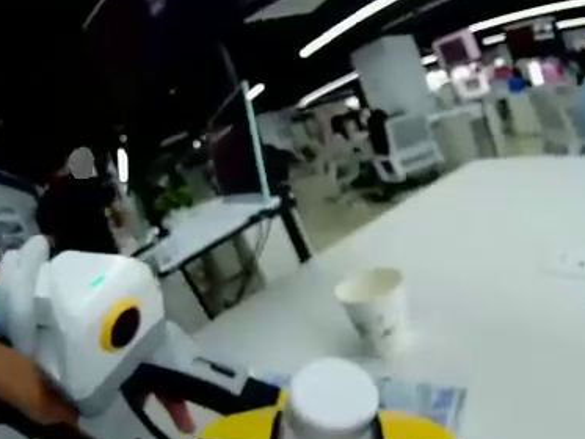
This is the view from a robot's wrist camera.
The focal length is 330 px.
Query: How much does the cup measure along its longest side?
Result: Approx. 9.1 centimetres.
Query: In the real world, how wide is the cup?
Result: Approx. 5.9 centimetres.
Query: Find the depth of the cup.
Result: Approx. 31.9 centimetres.
